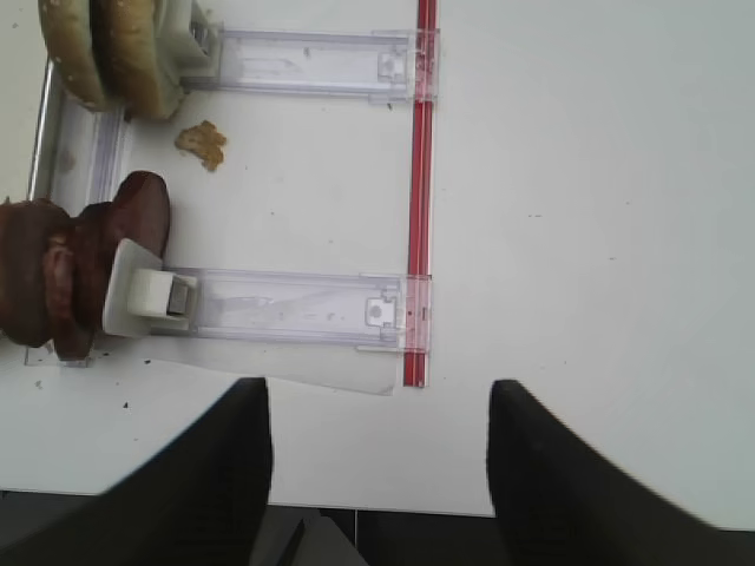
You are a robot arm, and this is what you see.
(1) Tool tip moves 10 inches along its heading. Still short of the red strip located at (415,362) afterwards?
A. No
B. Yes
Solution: A
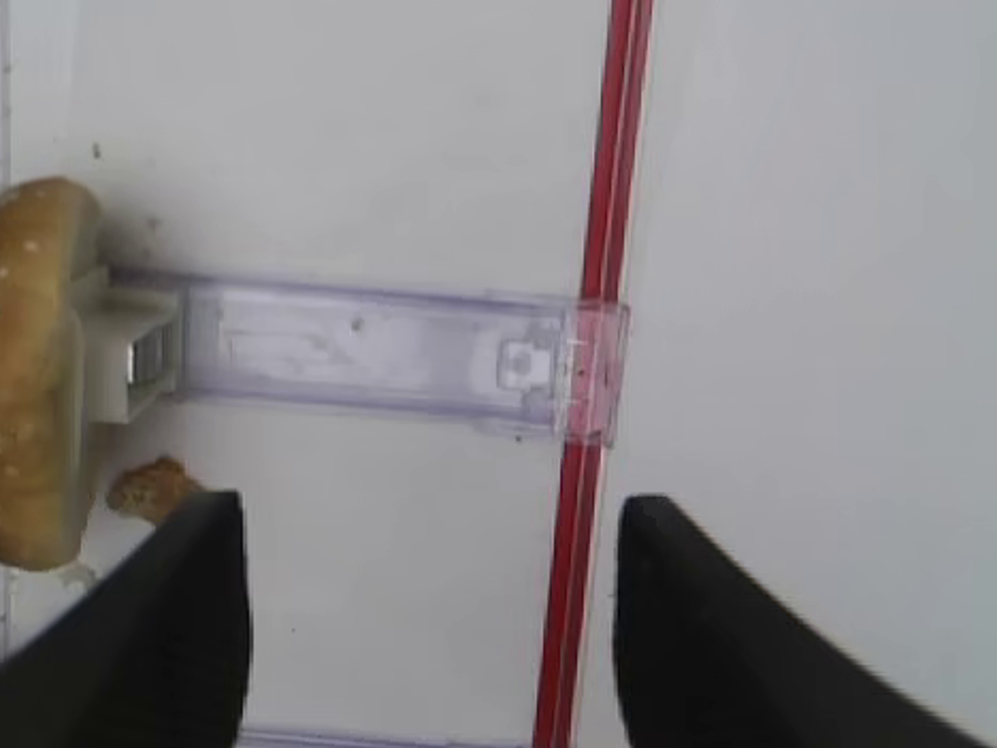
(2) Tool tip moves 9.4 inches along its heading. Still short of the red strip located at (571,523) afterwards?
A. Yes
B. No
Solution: B
